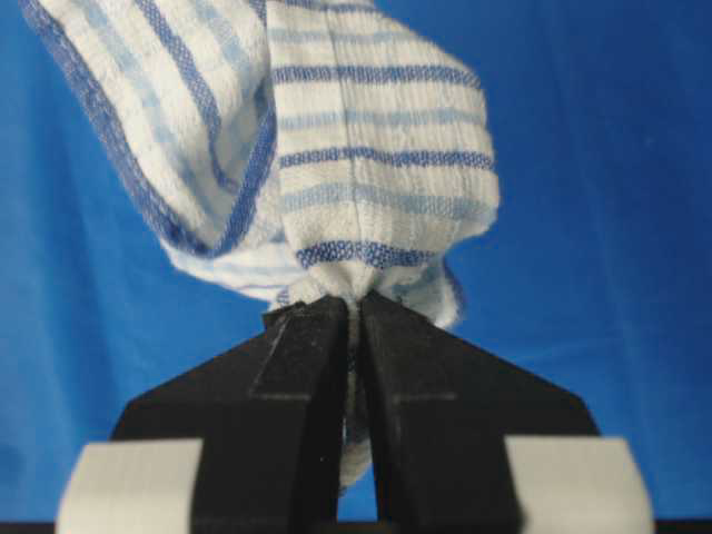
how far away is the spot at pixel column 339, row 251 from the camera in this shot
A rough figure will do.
That's 15 cm.
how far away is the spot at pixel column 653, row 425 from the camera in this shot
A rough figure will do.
That's 39 cm.
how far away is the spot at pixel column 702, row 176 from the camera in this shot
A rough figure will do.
That's 40 cm.
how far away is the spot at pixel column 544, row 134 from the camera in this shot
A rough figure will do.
That's 40 cm.
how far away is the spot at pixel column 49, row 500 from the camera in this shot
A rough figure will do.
That's 37 cm.
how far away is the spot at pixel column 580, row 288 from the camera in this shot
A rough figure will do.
That's 40 cm.
